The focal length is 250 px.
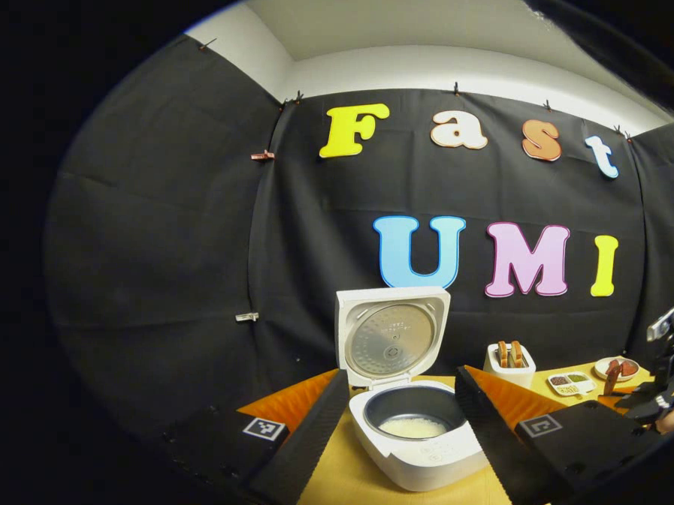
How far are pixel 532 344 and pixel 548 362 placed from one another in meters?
0.144

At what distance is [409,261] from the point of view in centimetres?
82.8

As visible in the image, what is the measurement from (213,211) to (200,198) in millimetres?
75

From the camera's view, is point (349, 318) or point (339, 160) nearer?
point (349, 318)

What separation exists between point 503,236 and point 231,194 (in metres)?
1.036

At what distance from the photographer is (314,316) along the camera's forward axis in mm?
939

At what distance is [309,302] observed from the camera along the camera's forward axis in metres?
0.943

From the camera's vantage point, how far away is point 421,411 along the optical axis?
0.416m

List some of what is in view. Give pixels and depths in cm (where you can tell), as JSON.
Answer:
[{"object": "little rice", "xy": [411, 428], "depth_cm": 37.4}, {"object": "white rice cooker", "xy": [432, 460]}]

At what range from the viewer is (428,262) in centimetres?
80.6

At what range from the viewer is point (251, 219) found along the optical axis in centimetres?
97.1

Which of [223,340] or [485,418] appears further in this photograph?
[223,340]

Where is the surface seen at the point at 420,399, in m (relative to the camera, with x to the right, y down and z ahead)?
(0.165, 0.376, 0.420)

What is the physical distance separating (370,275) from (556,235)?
0.751m

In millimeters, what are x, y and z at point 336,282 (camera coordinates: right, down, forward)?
(-5, 129, 909)

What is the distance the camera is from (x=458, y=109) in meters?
0.784

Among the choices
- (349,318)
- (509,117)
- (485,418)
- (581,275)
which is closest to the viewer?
(485,418)

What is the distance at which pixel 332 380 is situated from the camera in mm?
128
